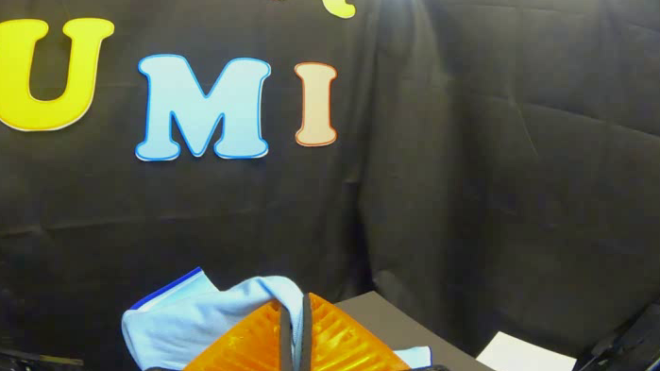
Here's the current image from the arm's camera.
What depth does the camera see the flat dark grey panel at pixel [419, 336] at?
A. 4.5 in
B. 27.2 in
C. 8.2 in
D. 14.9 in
D
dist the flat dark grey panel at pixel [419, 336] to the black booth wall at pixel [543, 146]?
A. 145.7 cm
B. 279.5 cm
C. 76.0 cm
C
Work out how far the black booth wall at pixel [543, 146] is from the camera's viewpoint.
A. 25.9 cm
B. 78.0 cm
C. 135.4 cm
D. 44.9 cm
B
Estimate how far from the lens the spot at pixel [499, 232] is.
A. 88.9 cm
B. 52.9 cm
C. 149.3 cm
A
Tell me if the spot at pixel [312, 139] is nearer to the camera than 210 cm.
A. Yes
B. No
A
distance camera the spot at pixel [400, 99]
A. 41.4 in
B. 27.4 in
A
